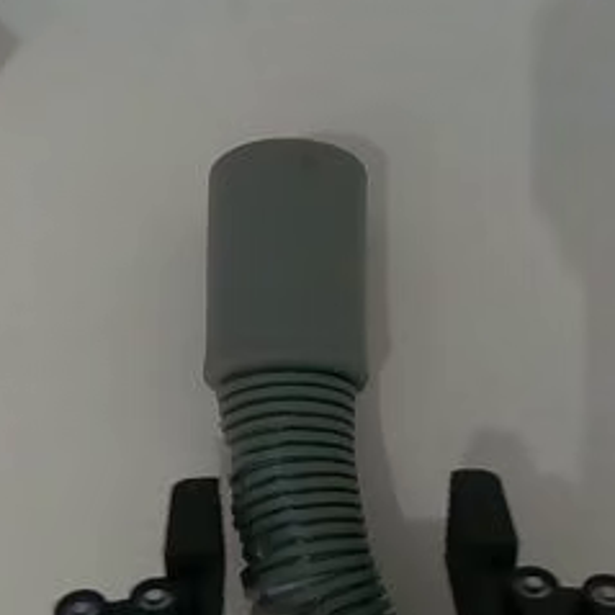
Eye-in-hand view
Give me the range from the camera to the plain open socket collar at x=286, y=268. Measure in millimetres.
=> 174 mm
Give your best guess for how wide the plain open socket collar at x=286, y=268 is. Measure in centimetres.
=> 2.8 cm
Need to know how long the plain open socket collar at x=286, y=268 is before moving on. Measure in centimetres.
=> 4.2 cm
